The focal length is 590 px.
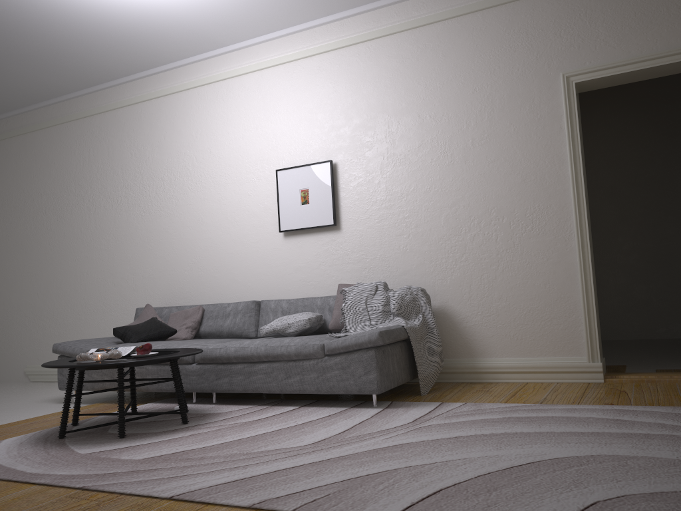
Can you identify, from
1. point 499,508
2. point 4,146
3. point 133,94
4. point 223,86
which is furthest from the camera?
point 4,146

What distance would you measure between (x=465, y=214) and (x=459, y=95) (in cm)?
96

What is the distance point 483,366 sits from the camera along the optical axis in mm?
4512

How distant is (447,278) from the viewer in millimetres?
4695

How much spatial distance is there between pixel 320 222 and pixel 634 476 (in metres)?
3.49

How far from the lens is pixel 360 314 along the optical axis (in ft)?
14.5

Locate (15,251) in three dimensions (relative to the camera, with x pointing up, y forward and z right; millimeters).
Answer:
(59, 7000, -4140)

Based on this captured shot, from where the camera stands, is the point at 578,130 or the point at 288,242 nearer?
the point at 578,130

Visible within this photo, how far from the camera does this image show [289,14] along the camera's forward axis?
5.12 metres

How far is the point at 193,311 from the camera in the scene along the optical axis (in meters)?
5.25

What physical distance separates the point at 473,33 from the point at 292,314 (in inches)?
106

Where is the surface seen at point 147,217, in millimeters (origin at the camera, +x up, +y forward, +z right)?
(396, 6108, -2247)

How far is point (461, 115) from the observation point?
15.4 ft

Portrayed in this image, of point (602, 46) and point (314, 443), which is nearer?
point (314, 443)

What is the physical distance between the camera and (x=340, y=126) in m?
5.16

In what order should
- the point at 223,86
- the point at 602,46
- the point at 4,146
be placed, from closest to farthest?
the point at 602,46, the point at 223,86, the point at 4,146

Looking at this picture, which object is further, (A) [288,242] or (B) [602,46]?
(A) [288,242]

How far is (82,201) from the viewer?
21.4ft

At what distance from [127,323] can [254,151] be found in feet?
7.59

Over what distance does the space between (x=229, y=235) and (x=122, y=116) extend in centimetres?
196

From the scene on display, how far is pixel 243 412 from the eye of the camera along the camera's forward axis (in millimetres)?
3855

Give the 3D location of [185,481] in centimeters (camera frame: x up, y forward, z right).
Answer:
(-92, 241, -73)

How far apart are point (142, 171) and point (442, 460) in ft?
16.0
